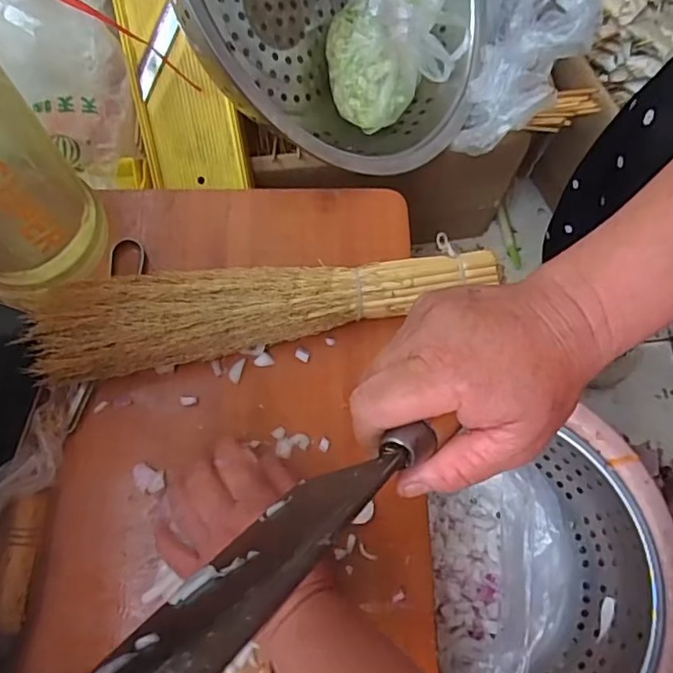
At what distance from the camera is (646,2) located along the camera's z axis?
0.58 metres

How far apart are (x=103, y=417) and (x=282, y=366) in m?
0.14

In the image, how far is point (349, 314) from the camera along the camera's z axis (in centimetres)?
43.5

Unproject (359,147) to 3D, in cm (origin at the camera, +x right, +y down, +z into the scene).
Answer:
(2.3, -18.9, 56.6)

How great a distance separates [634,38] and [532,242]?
29.8 centimetres

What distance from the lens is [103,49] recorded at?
49.2cm

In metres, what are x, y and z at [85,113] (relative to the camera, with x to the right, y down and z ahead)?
(-0.234, -0.208, 0.524)

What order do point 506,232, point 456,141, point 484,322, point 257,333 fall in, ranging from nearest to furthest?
point 484,322 → point 257,333 → point 456,141 → point 506,232

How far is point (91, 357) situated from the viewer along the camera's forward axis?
39.8 centimetres

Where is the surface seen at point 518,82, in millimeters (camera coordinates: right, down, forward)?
(174, -243, 544)

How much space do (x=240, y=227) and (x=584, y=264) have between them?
307 millimetres

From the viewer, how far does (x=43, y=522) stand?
0.39 meters

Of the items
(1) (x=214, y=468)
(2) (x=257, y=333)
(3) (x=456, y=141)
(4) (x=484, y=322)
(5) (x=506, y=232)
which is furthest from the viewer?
(5) (x=506, y=232)

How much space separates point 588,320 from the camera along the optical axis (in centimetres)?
25.8

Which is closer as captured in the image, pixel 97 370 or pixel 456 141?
pixel 97 370

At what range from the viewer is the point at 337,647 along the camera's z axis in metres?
0.29

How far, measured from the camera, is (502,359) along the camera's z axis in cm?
24.0

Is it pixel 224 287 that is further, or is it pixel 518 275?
pixel 518 275

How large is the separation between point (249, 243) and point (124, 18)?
25.7 centimetres

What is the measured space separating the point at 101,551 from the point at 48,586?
40 mm

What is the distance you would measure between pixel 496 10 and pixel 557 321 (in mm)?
479

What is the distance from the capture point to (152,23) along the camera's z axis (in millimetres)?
529

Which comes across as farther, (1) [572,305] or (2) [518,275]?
(2) [518,275]
